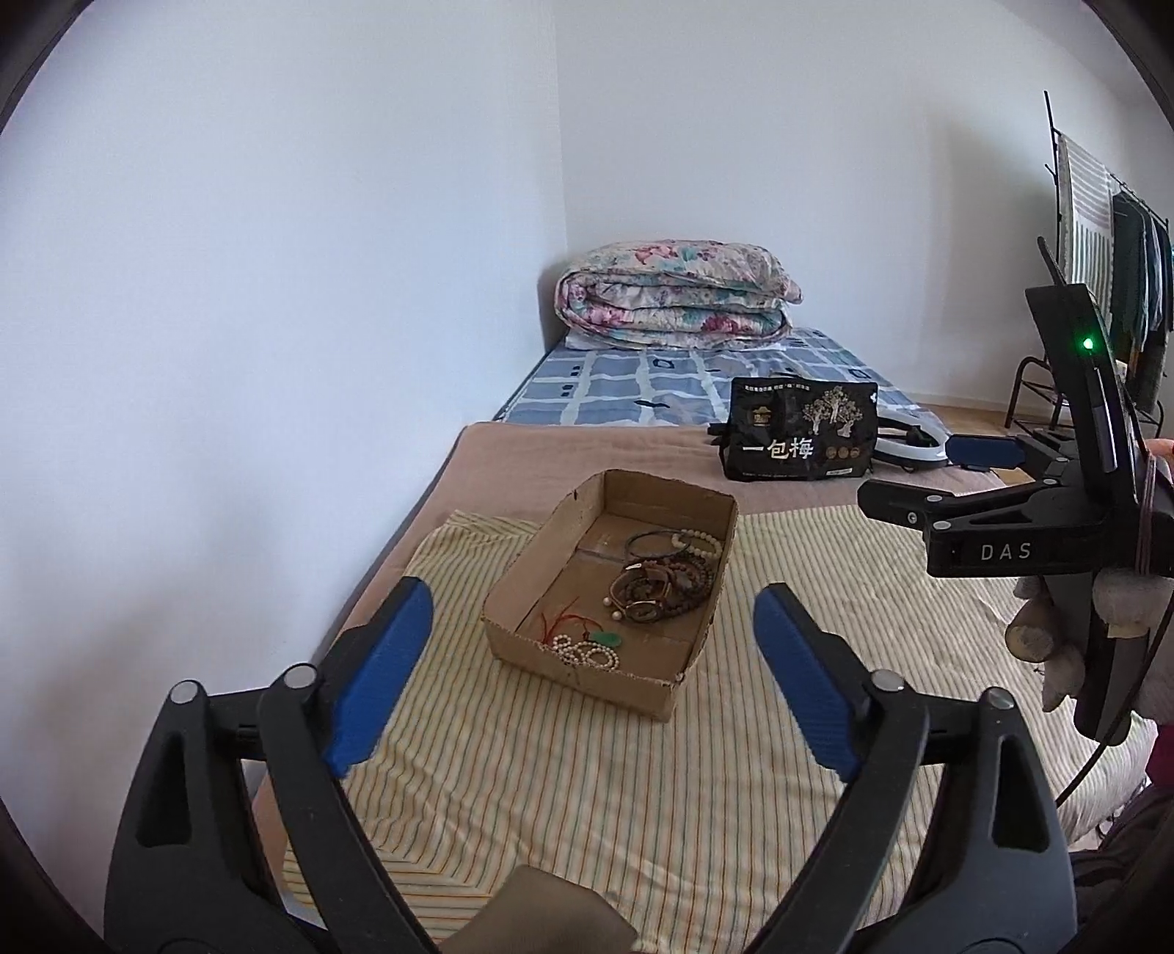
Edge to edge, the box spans 18.9 cm.
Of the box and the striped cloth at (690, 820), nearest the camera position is the striped cloth.
